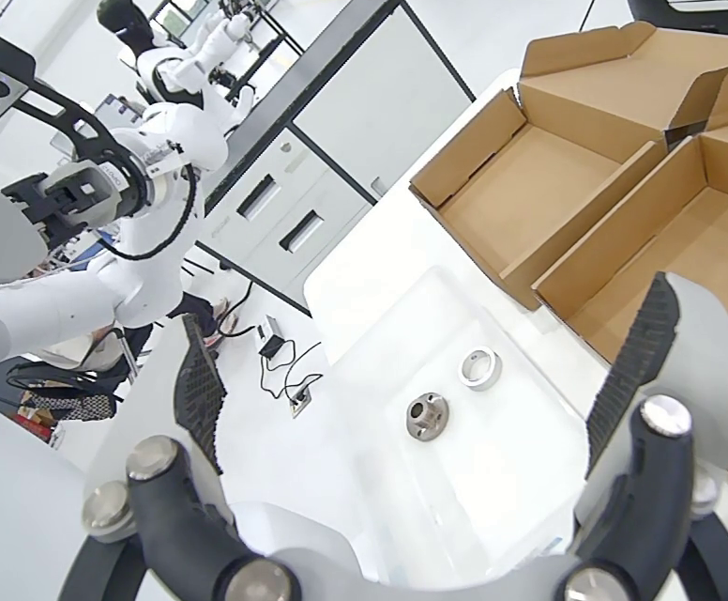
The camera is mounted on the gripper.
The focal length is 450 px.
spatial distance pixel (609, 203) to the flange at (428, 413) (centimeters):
30
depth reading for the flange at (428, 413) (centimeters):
50
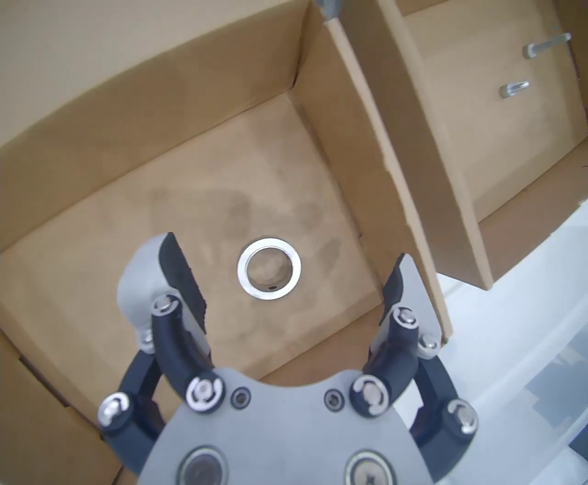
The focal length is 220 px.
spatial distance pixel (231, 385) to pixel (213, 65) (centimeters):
14
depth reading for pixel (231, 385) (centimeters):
6
